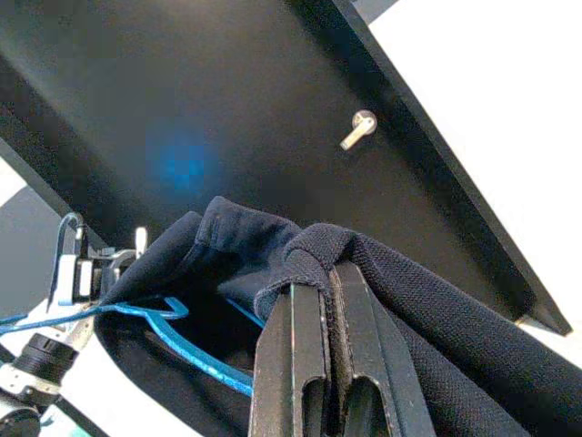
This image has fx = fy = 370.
dist the surface at <111, 104> to the surface at <576, 339>, in m? Answer in JSON. Answer: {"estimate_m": 1.343}
Which is further off, the surface at <185, 56> or the surface at <285, 307>? Answer in JSON. Answer: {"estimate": "surface at <185, 56>"}
The surface at <576, 339> — depth, in m? Answer in JSON. Answer: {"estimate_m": 0.941}
What's the camera's distance to the surface at <503, 60>, in m? Answer in JSON. Answer: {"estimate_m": 0.897}
